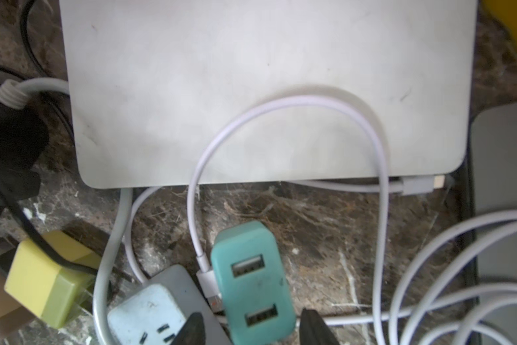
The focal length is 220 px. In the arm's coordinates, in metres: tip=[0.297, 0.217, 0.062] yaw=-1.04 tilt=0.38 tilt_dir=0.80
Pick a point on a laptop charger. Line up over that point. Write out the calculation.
Laptop charger: pixel (253, 284)
Spot straight below the gripper: (255, 318)
Gap right in the image: about -0.001 m
Gap up in the image: about 0.014 m
Image right, in the arm's axes = (cos(yaw), sin(yaw)) = (cos(-1.04), sin(-1.04)) = (0.506, -0.862)
Image up, in the arm's axes = (-sin(yaw), cos(yaw)) = (0.862, 0.506)
Move = gap right * image right + gap up * image up = -0.001 * (0.506, -0.862) + 0.014 * (0.862, 0.506) = (0.012, 0.008) m
New position = tip + move = (0.297, 0.217) + (0.012, 0.008) = (0.309, 0.225) m
Length of the move = sqrt(0.012^2 + 0.008^2) = 0.014 m
Already lined up (within 0.02 m)? 0.014 < 0.02, so yes
